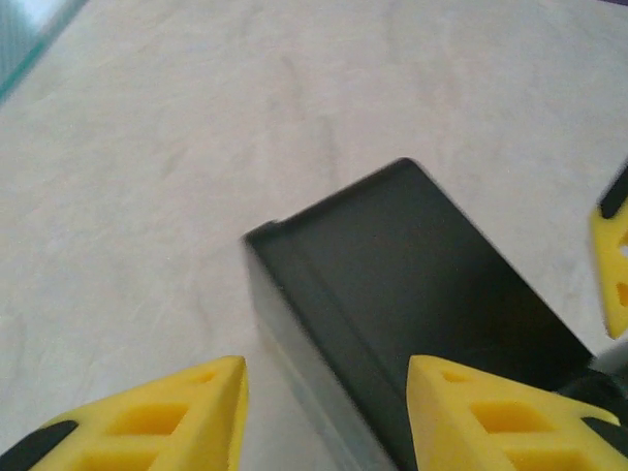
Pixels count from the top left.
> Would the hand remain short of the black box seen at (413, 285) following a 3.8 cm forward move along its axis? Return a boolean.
true
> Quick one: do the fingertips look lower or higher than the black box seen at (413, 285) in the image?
lower
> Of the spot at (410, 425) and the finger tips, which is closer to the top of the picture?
the finger tips
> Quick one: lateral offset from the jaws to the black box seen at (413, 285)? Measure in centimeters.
right by 3.3
